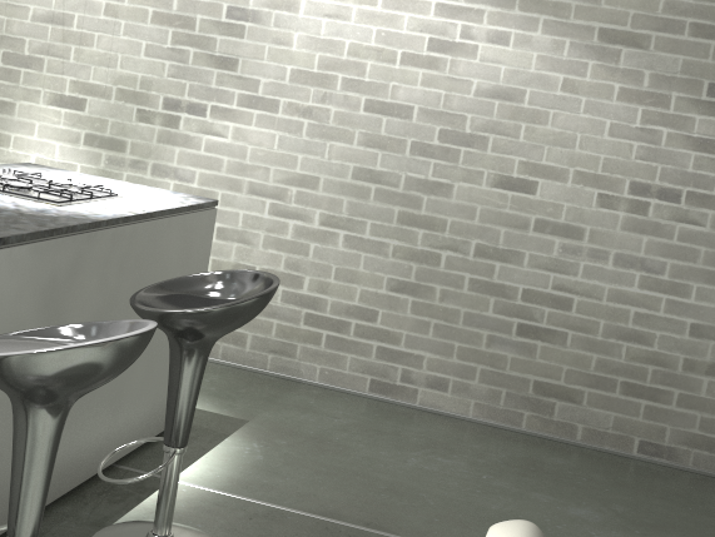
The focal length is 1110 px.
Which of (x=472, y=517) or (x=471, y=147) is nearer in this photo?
(x=472, y=517)

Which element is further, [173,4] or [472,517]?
[173,4]

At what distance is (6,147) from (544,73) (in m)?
2.92

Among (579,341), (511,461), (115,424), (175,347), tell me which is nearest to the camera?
(175,347)

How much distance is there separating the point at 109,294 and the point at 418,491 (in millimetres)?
1503

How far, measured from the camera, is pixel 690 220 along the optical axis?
5226 mm

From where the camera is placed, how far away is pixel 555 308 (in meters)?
5.44

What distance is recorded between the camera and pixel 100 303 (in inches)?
151

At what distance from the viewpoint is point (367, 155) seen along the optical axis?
18.3 feet

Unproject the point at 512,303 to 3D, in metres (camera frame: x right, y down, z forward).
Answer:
(0.77, 0.17, 5.49)

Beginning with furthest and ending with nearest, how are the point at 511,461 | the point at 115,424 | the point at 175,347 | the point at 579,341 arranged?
1. the point at 579,341
2. the point at 511,461
3. the point at 115,424
4. the point at 175,347

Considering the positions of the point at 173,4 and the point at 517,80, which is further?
the point at 173,4

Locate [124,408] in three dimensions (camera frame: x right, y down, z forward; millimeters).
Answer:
(-869, 521, 4235)

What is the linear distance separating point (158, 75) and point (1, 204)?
226 cm

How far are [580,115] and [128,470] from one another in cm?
265

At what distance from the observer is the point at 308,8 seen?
556 centimetres

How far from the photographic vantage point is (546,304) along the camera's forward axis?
5.45m

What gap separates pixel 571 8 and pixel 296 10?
1.38m

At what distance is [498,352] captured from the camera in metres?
5.53

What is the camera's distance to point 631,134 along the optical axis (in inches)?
206

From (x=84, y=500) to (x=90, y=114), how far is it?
2609mm

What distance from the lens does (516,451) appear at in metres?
5.24

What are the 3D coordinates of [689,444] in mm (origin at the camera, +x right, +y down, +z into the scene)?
(1596, 846, 5360)
